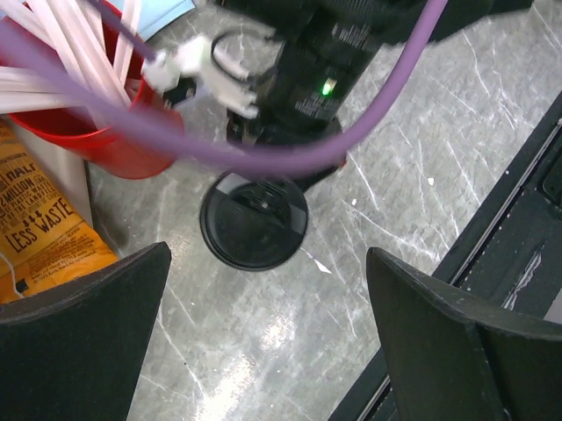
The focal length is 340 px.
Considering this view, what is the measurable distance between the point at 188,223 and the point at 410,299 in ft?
1.046

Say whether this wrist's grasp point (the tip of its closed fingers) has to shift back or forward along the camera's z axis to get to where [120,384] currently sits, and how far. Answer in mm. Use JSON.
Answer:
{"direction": "back", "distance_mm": 42}

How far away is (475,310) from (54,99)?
0.295 m

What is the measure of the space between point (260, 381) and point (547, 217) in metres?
0.424

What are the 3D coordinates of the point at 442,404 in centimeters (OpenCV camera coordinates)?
(3.8, 4.6, 8.0)

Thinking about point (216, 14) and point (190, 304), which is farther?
point (216, 14)

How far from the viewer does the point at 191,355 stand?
1.227 ft

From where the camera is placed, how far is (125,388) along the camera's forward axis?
11.0 cm

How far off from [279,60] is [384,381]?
37.2 centimetres

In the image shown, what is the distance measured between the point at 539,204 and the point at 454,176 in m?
0.126

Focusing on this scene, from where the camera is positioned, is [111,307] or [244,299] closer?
[111,307]

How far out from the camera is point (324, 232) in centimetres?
40.8

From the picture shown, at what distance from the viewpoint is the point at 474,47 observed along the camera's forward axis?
0.461m

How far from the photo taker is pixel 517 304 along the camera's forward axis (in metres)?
0.430

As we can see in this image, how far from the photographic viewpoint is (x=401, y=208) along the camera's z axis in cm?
42.5

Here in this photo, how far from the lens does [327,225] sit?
409 millimetres

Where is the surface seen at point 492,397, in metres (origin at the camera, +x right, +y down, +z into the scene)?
(0.040, 0.035, 0.064)

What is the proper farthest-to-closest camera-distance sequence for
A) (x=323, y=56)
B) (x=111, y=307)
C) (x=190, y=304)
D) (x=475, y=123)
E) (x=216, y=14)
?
(x=475, y=123)
(x=216, y=14)
(x=190, y=304)
(x=323, y=56)
(x=111, y=307)

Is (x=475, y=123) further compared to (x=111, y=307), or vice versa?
(x=475, y=123)

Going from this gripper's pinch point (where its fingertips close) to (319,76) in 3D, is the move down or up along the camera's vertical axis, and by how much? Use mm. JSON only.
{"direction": "up", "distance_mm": 110}

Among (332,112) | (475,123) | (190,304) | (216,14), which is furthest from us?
(475,123)

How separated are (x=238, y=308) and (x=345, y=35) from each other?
294 millimetres

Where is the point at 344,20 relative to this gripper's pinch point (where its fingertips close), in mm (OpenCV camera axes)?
(43, -127, 45)

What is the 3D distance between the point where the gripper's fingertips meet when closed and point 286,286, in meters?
0.256

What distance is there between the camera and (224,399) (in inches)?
14.77

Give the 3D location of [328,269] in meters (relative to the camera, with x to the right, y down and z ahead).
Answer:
(0.058, 0.067, 0.405)

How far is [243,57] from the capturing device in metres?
0.410
